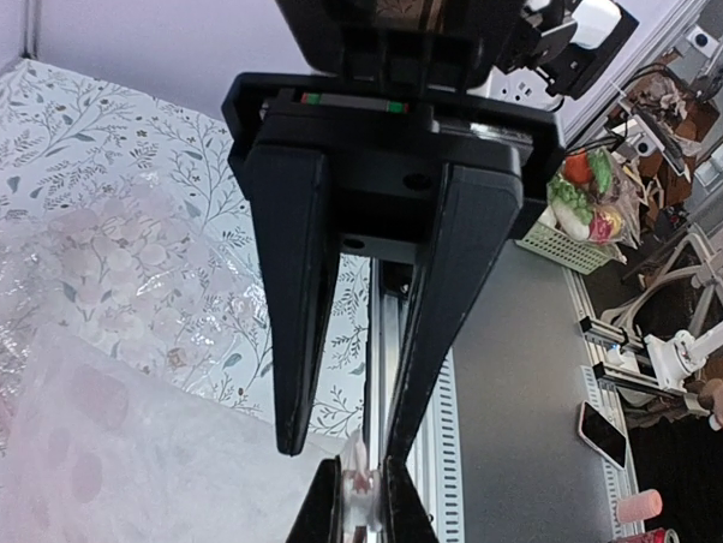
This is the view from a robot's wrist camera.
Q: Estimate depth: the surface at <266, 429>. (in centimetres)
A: 38.7cm
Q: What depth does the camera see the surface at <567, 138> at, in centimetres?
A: 68.1cm
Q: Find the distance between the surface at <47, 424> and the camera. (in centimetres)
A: 28.2cm
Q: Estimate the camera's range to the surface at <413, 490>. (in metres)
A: 0.076m
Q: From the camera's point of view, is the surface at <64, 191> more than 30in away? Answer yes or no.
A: no
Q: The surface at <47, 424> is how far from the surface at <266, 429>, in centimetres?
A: 22.0cm
